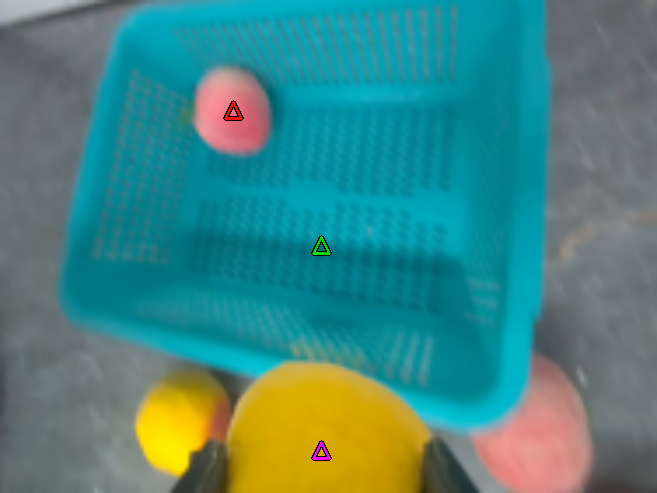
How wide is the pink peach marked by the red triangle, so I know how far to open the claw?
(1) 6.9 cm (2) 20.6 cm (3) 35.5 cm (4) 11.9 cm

(1)

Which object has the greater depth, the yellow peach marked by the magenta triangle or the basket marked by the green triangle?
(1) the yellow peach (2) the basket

(2)

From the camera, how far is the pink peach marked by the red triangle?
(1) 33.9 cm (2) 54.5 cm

(1)

